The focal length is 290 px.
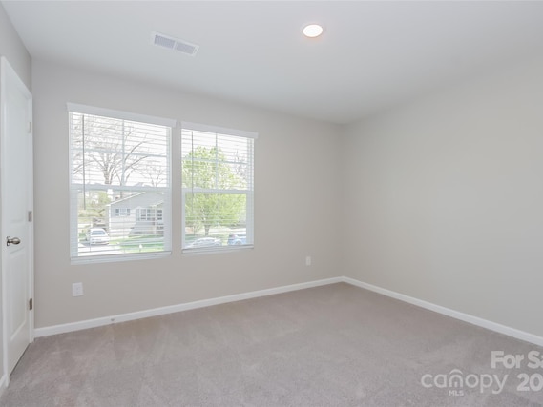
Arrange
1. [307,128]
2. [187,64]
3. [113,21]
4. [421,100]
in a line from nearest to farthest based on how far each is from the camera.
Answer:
1. [113,21]
2. [187,64]
3. [421,100]
4. [307,128]

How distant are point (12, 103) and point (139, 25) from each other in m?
1.09

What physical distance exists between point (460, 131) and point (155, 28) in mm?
3026

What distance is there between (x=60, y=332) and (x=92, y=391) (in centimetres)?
115

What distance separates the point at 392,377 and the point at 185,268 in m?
2.34

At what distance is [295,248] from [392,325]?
167cm

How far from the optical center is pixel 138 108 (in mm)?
3156

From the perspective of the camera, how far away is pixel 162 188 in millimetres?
3282

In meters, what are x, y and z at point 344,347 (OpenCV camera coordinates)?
(0.63, 1.23, 2.48)

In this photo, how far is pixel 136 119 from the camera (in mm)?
3139

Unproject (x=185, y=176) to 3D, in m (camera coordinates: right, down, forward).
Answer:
(-0.98, -0.31, 3.42)

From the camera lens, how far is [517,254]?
2.59 meters

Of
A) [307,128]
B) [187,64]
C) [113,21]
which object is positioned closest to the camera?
[113,21]

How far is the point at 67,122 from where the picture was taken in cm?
285

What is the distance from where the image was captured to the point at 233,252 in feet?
12.2

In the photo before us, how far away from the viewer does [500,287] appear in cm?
271

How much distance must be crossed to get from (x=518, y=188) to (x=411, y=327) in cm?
163

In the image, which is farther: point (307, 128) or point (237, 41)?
point (307, 128)

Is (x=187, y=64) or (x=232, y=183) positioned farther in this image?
(x=232, y=183)

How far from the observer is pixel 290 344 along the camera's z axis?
8.36 feet

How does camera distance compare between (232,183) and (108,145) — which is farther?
(232,183)

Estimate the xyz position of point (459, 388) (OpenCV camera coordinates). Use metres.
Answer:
(1.25, 1.23, 1.90)

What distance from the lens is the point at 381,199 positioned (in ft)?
13.1
